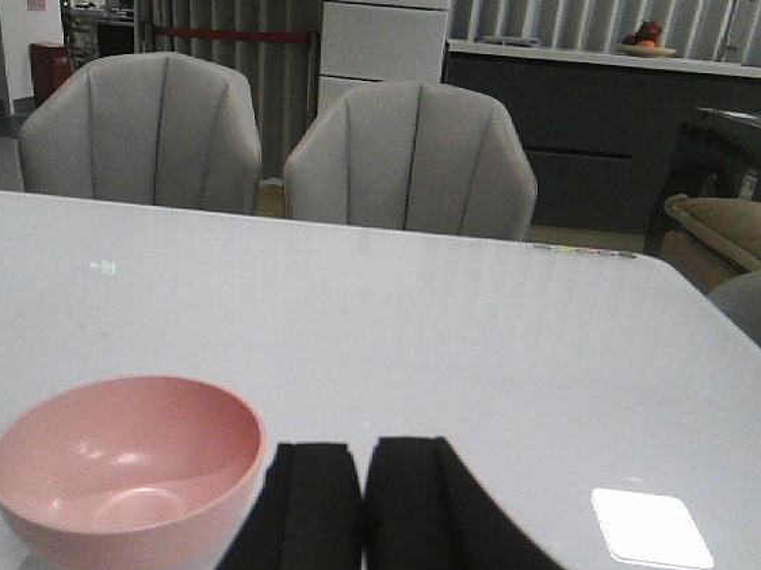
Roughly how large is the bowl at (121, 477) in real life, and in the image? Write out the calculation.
Real span ≈ 13.4 cm
Edges: (13, 528), (256, 415)
Apparent span = √((256 − 13)² + (528 − 415)²) = 268 px
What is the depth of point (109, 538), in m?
0.296
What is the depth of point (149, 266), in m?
0.734
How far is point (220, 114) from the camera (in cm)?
125.5
